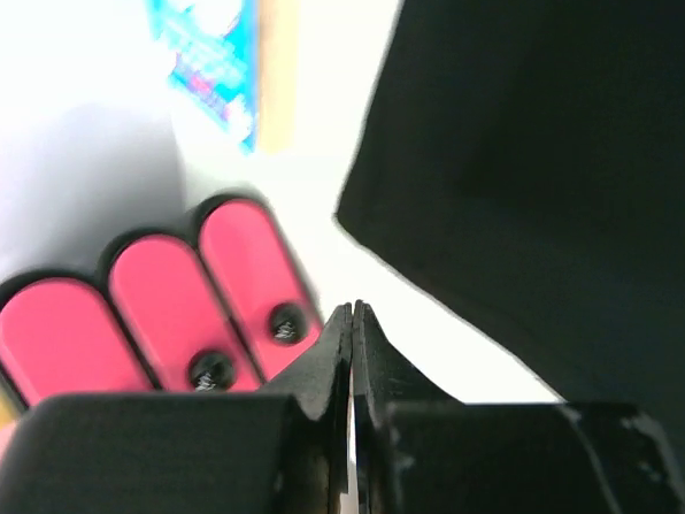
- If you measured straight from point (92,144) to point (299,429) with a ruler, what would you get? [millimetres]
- 374 mm
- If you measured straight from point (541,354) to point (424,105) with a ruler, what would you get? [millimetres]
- 120 mm
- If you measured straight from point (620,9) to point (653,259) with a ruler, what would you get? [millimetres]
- 78 mm
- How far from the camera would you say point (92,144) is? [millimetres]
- 349 mm
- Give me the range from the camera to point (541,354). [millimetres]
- 196 mm
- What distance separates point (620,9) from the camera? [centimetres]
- 12.2 cm
